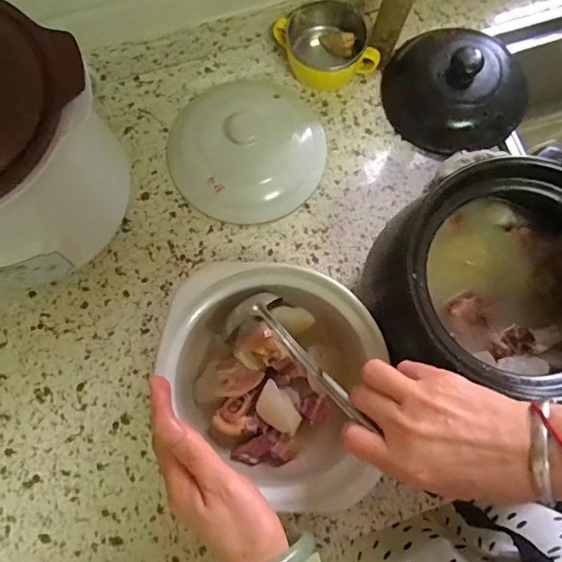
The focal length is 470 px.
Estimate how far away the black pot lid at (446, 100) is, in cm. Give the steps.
Endpoints: (380, 92), (528, 92)
Actual size ≈ 18.1 cm
Apparent size = 528 − 380 = 148 px
Depth = focal length × actual size / apparent size = 470 × 18.1 / 148 = 57.5 cm
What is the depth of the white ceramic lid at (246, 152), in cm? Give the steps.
Endpoints: (166, 152), (327, 152)
Actual size ≈ 18.7 cm
Apparent size = 327 − 166 = 161 px
Depth = focal length × actual size / apparent size = 470 × 18.7 / 161 = 54.6 cm
